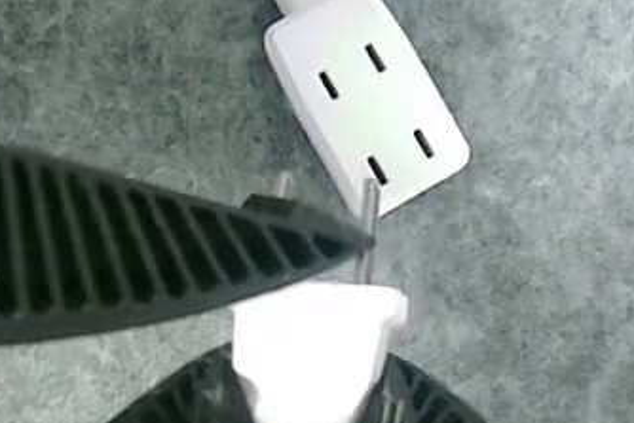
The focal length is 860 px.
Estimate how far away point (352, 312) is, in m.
0.124
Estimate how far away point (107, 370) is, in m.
0.223
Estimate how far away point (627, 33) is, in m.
0.229
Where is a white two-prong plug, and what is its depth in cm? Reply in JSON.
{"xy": [306, 349], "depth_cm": 12.5}
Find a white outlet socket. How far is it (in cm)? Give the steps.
Location: (363, 110)
Edge pixels: (299, 120), (416, 53)
Size in the image = sqrt((416 - 299)^2 + (120 - 53)^2) = 135 px
Actual size: about 3.1 cm
Depth = focal length * actual size / size in the image = 860 * 3.1 / 135 = 19.7 cm
